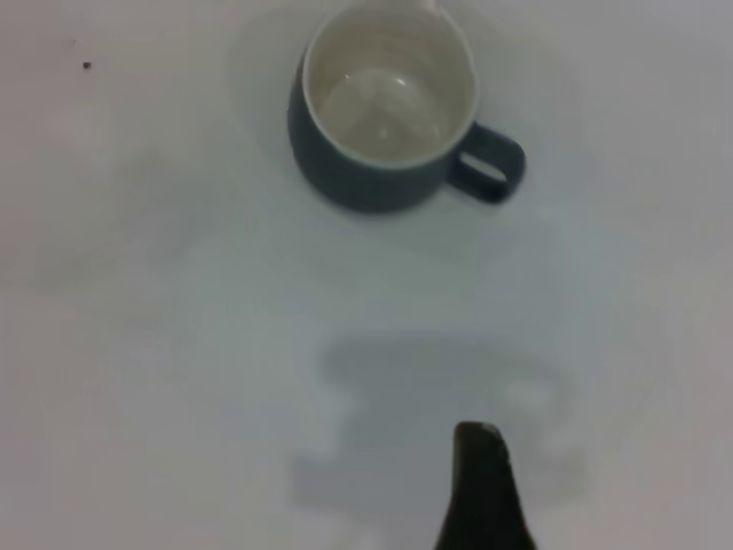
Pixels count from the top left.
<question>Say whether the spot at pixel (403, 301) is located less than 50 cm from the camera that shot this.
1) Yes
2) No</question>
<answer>1) Yes</answer>
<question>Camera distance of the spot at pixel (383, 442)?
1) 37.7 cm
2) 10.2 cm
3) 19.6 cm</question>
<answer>1) 37.7 cm</answer>
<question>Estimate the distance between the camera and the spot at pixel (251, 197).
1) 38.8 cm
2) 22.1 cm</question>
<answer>1) 38.8 cm</answer>
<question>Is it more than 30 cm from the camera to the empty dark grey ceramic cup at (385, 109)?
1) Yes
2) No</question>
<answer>1) Yes</answer>
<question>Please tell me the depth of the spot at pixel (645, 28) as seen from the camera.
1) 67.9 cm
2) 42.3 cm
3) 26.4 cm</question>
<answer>2) 42.3 cm</answer>
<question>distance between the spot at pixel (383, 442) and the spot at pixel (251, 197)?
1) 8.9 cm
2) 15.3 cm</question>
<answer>2) 15.3 cm</answer>
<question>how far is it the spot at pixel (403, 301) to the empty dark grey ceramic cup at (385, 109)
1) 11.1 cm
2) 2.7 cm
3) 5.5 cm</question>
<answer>1) 11.1 cm</answer>
